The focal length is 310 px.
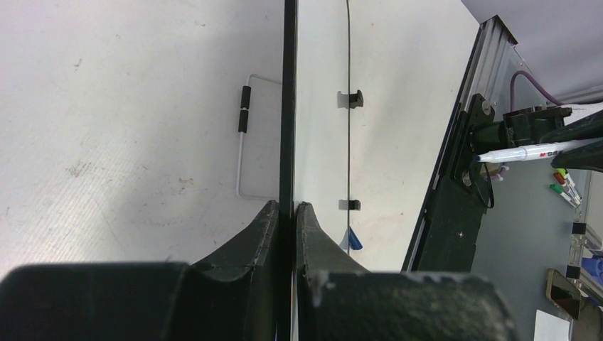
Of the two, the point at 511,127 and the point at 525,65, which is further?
the point at 525,65

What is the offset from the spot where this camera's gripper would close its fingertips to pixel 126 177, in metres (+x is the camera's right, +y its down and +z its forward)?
(-0.170, -0.013, 0.158)

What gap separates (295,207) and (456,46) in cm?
61.7

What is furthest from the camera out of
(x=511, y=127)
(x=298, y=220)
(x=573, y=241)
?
(x=573, y=241)

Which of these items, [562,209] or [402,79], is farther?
[562,209]

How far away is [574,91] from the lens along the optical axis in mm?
750

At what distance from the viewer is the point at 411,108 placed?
520mm

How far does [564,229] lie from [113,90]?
3.282 feet

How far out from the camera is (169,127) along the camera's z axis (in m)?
0.331

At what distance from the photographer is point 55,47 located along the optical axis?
0.938 ft

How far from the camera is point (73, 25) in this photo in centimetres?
29.4

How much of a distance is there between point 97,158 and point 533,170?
853 millimetres

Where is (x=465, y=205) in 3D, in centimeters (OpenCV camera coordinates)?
(30.8, 5.8, 56.9)

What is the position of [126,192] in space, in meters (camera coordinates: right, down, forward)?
(-0.173, 0.018, 0.307)

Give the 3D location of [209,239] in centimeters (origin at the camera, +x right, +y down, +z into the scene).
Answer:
(-10.1, 7.3, 34.4)

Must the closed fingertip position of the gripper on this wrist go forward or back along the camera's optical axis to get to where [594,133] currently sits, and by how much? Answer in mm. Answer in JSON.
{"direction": "forward", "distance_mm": 46}

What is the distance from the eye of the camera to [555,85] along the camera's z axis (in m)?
0.755

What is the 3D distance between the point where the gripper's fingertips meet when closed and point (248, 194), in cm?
22.7

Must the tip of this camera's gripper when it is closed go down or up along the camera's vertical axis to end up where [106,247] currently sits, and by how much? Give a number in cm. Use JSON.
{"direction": "down", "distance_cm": 5.4}

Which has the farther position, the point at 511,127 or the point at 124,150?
the point at 511,127

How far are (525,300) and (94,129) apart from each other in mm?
836

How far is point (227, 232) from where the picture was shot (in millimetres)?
354

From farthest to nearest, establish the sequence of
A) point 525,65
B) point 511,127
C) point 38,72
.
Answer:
point 525,65 > point 511,127 > point 38,72

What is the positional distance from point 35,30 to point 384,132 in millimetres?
434

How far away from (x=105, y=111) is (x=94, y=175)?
0.063 meters

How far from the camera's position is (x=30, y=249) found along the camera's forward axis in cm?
26.8

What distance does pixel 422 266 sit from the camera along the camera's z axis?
0.505 metres
